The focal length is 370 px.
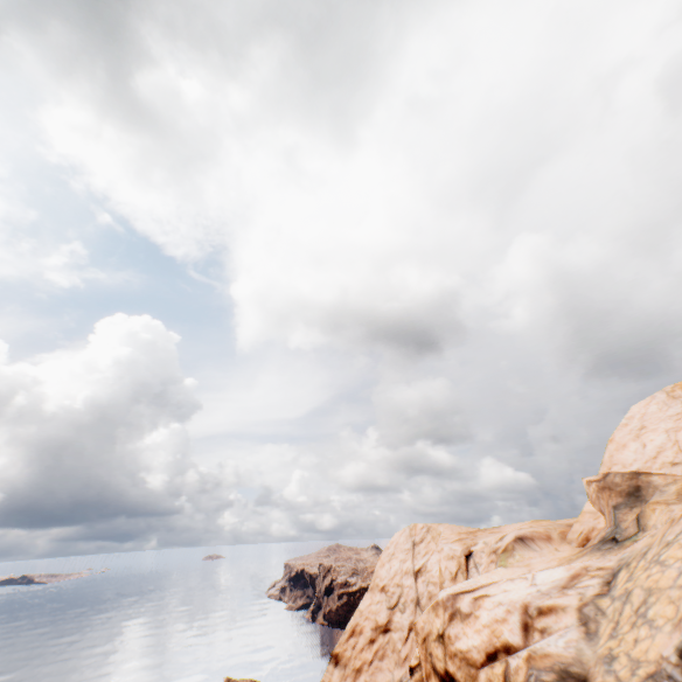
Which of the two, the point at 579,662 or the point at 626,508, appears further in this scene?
the point at 626,508

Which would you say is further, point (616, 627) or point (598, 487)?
point (598, 487)

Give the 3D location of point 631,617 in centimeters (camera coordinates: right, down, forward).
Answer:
(1051, 1010, 1359)

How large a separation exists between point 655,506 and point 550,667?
19.5 m

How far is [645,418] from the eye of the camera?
37.0 meters

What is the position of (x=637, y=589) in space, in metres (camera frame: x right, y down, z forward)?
(11.12, 9.41, 14.13)

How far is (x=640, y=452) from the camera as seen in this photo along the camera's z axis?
35089mm

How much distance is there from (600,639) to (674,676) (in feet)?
12.1

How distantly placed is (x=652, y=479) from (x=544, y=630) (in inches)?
882

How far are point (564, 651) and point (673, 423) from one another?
2900cm

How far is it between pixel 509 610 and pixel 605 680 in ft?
18.5

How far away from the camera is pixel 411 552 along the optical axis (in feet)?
180

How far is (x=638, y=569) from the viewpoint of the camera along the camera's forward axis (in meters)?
15.1

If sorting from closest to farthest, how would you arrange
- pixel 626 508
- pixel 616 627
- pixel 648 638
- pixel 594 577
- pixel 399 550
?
pixel 648 638, pixel 616 627, pixel 594 577, pixel 626 508, pixel 399 550

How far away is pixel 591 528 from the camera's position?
34292mm

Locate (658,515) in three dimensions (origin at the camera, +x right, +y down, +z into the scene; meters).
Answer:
(22.29, 12.42, 26.60)

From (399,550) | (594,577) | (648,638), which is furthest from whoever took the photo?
(399,550)

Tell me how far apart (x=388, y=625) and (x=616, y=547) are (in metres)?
36.1

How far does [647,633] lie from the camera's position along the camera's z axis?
41.0 feet

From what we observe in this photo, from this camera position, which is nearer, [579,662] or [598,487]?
[579,662]

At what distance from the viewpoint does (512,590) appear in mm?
18957

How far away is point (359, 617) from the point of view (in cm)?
5481

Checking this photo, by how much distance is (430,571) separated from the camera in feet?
162
